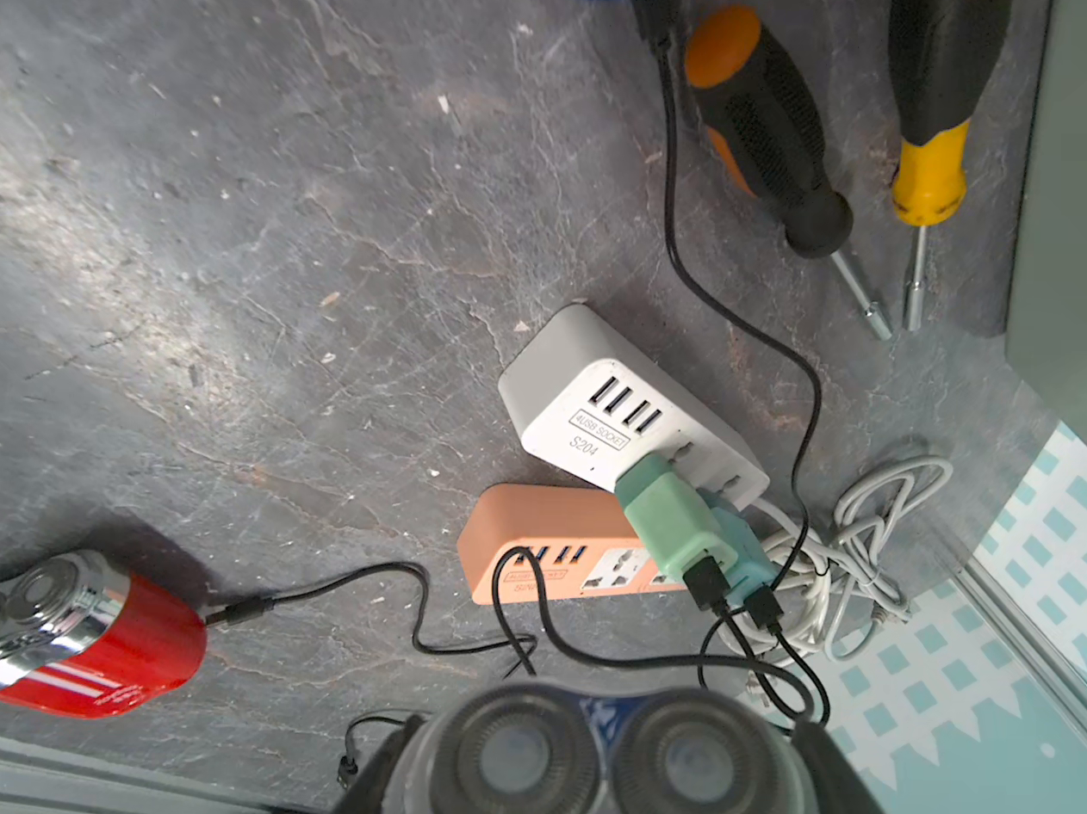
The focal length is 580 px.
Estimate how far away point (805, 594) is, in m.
0.504
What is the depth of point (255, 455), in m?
0.209
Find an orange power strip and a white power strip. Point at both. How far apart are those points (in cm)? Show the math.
Orange power strip: at (567, 523), depth ≈ 27.7 cm
White power strip: at (595, 408), depth ≈ 21.8 cm
Gap across the image ≈ 5.1 cm
Depth gap = 27.7 - 21.8 = 5.9 cm
Distance = √(gap across the image² + depth gap²) = √(5.1² + 5.9²) = 7.8 cm
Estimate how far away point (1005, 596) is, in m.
0.771
